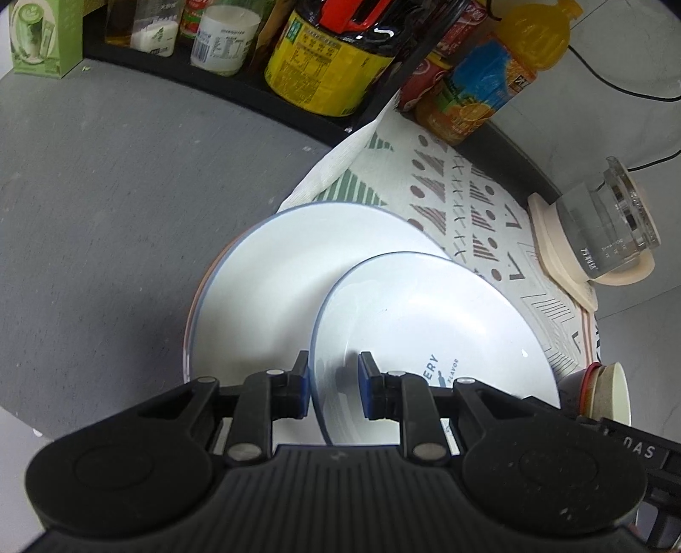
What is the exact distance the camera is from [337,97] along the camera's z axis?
0.23m

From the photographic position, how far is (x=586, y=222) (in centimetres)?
33.6

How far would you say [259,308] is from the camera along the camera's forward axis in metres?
0.15

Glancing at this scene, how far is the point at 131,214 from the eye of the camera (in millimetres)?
171

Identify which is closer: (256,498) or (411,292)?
(256,498)

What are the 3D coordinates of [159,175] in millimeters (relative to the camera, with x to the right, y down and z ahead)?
(-124, -76, 188)

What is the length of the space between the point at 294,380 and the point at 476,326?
0.14 m

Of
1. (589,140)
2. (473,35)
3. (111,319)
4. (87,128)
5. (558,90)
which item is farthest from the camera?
(589,140)

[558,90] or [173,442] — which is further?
[558,90]

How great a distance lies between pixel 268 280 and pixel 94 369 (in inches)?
4.47

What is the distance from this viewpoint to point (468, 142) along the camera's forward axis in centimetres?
39.4

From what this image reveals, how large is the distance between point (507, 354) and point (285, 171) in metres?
0.21

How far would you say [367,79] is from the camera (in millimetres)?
217

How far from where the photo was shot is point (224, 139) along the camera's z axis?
22.3cm

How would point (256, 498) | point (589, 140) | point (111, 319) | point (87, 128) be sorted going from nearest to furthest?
point (256, 498), point (111, 319), point (87, 128), point (589, 140)

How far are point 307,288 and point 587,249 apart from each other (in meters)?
0.41

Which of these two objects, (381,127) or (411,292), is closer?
(411,292)

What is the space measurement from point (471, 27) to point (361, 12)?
0.17 meters

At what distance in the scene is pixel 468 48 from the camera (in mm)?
272

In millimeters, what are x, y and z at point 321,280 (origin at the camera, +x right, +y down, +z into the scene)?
(-8, -2, 174)

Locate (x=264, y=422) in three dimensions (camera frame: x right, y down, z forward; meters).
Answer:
(-0.018, 0.034, 0.072)

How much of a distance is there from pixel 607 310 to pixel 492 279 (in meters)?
0.90

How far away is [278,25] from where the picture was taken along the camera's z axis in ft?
0.68
